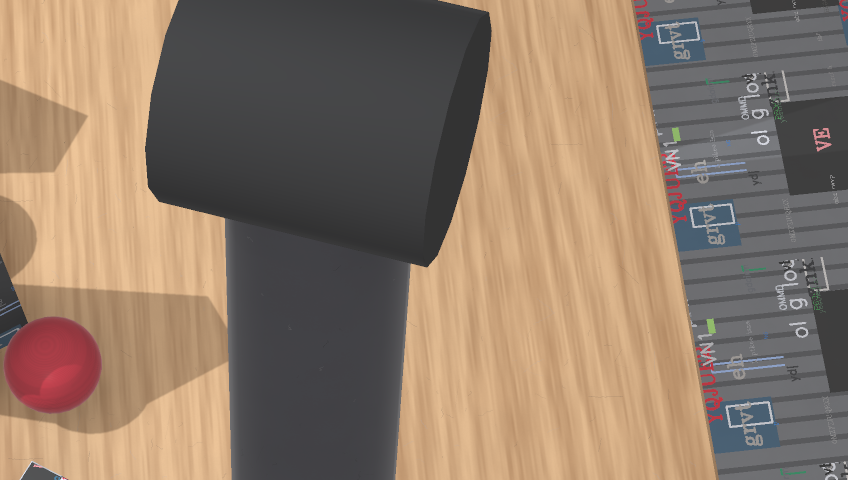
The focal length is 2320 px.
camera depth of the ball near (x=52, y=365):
133 cm.
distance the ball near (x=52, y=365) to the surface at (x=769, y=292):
113 cm.
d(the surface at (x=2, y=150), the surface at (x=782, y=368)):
104 cm.
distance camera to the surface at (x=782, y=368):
227 cm.
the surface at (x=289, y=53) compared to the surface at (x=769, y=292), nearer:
The surface at (x=289, y=53).
